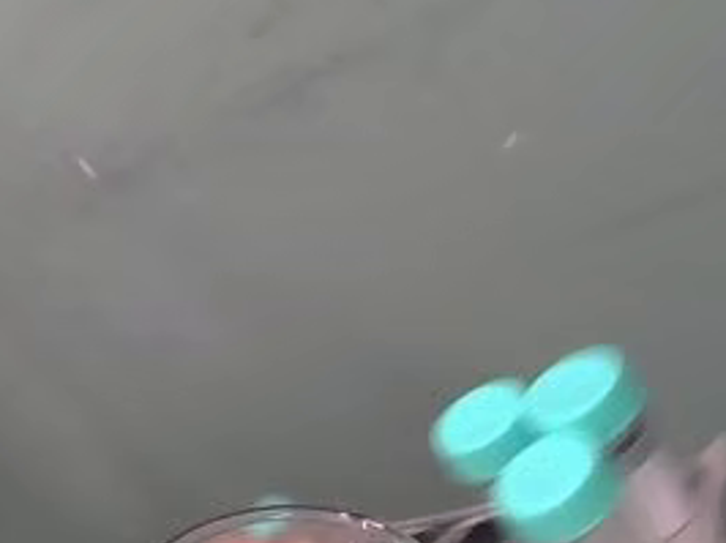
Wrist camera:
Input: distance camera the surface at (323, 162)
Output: around 784 mm
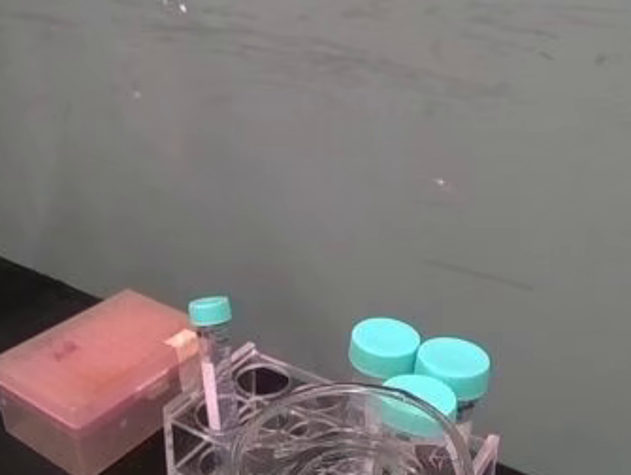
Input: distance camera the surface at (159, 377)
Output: around 463 mm
